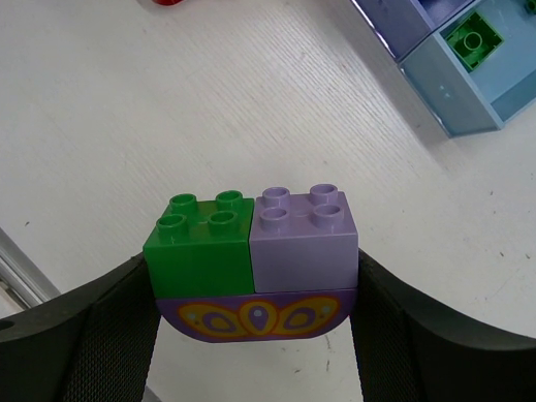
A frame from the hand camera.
If the purple lego chunk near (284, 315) and the green brick near (196, 253) swapped places, which one would move leftward in the picture, the green brick near (196, 253) or the purple lego chunk?
[A] the purple lego chunk
[B] the green brick
[A]
A horizontal scan of the image sees the green brick near (196, 253) before the lilac brick near (305, 238). At which edge, left or right, does the scan finish?
[A] right
[B] left
[A]
Using the usual image convention with the origin at the top-left corner, which has a greater row index: the green brick near (196, 253) or the purple lego chunk?
[A] the purple lego chunk
[B] the green brick
[A]
